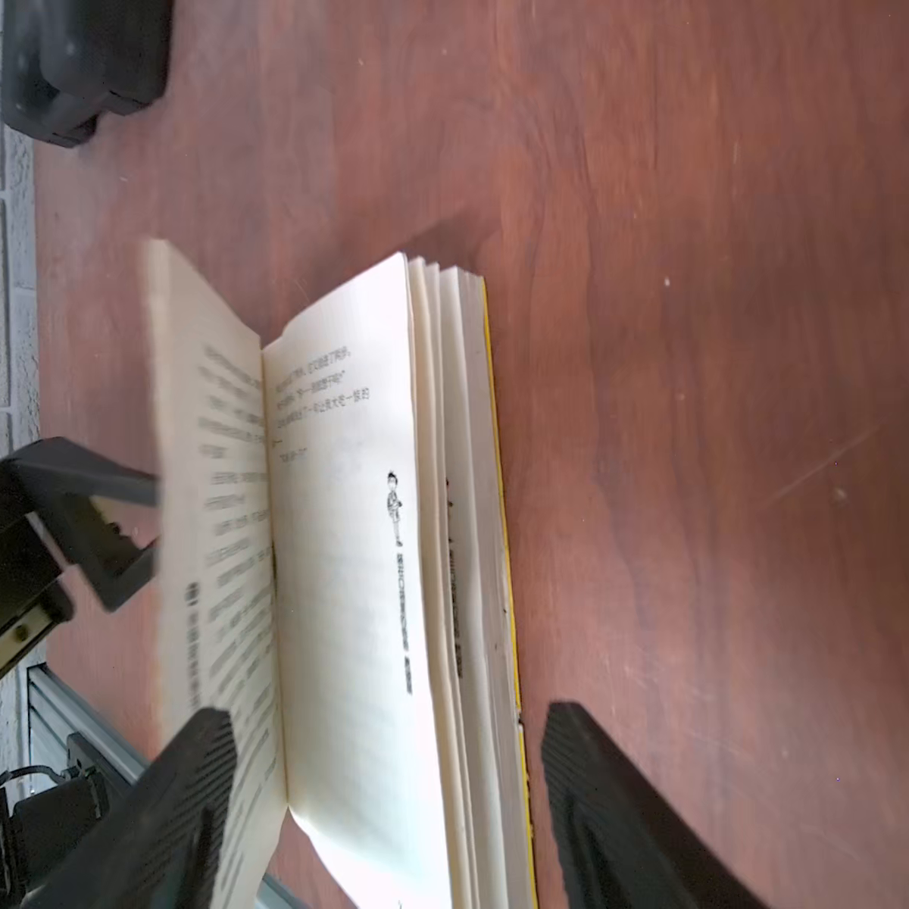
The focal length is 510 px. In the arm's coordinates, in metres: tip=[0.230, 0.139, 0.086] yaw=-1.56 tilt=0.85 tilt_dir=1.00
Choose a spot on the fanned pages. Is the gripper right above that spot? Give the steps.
Fanned pages: at (358, 512)
Where the gripper would land: (585, 616)
Offset right in the image ~ -0.065 m
Offset up in the image ~ 0.027 m
Image right, in the arm's axes = (cos(yaw), sin(yaw)) = (cos(-1.56), sin(-1.56)) = (0.011, -1.000)
Image up, in the arm's axes = (-sin(yaw), cos(yaw)) = (1.000, 0.011)
Move = offset right * image right + offset up * image up = -0.065 * (0.011, -1.000) + 0.027 * (1.000, 0.011) = (0.026, 0.065) m
Goal = tip + move = (0.230, 0.139) + (0.026, 0.065) = (0.256, 0.204) m
Length of the move = sqrt(0.026**2 + 0.065**2) = 0.070 m
Lined up (within 0.02 m)? 0.070 >= 0.02, so no
